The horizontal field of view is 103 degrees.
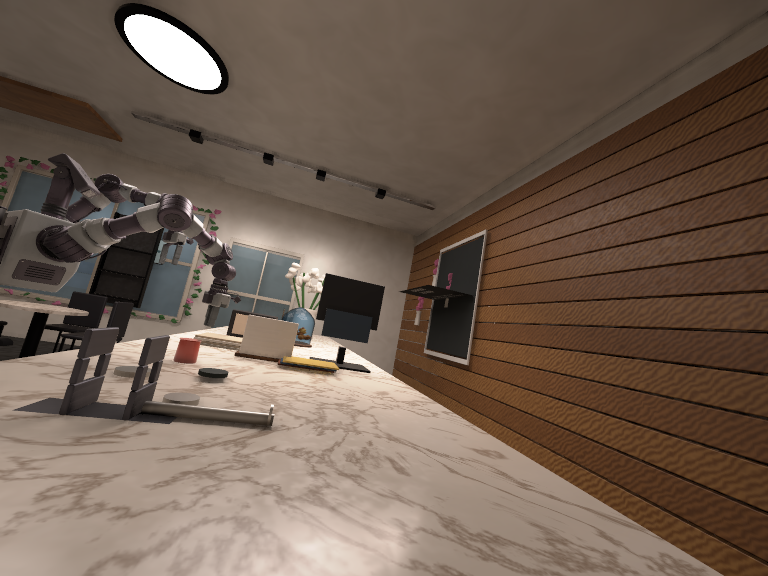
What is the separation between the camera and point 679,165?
82.12 inches

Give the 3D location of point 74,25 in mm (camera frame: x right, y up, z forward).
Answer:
(-2988, 2534, 2960)

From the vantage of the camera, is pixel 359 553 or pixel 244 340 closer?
pixel 359 553

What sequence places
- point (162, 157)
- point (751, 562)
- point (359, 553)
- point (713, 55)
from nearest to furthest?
point (359, 553), point (751, 562), point (713, 55), point (162, 157)

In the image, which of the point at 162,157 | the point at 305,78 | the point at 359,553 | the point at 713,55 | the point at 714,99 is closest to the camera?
the point at 359,553

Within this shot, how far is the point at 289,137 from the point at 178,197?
3.603 m

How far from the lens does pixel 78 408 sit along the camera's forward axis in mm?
598

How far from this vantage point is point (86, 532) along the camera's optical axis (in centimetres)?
31.5

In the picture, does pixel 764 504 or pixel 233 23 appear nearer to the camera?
pixel 764 504

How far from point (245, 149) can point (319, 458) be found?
501.2cm

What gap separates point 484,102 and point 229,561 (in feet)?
11.648

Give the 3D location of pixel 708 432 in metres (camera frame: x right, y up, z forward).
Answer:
(1.760, -0.784, 1.662)

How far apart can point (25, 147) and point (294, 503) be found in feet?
26.738

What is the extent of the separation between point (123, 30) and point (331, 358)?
363.3 centimetres

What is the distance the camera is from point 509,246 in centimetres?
366.4

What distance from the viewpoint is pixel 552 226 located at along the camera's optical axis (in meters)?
3.074

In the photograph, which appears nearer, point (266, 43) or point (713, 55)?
point (713, 55)

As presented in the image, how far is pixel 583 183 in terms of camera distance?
282.3cm

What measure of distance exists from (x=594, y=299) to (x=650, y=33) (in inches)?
74.35

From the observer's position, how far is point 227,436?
606mm

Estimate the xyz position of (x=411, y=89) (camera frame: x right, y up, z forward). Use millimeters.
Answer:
(267, 1925, 2972)

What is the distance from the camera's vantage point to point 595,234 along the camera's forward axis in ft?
8.491

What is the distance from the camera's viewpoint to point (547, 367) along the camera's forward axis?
108.72 inches
